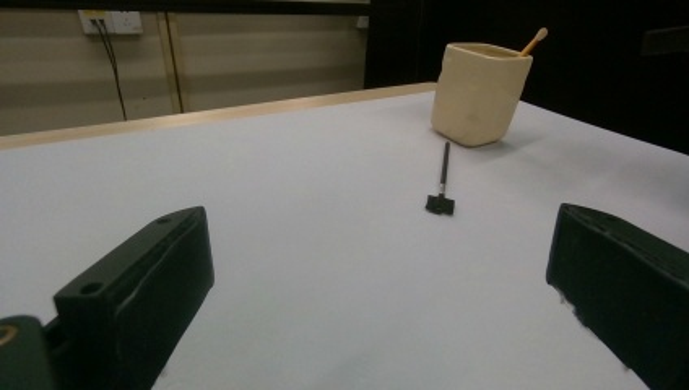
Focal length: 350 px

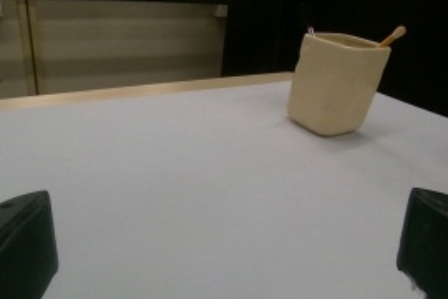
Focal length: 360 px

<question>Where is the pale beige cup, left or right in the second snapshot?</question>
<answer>Right</answer>
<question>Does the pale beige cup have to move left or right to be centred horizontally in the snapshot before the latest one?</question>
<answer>Left</answer>
